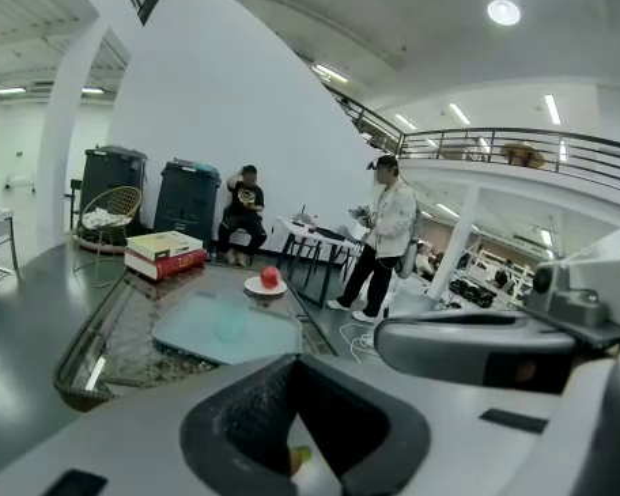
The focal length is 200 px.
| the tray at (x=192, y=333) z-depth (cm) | 39.3 |
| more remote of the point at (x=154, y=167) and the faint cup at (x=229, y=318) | point at (x=154, y=167) |
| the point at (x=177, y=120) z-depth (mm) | 1967 |
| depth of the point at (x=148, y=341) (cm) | 32.8 |
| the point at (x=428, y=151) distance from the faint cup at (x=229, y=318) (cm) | 557.4 |
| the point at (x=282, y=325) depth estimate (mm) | 554 |
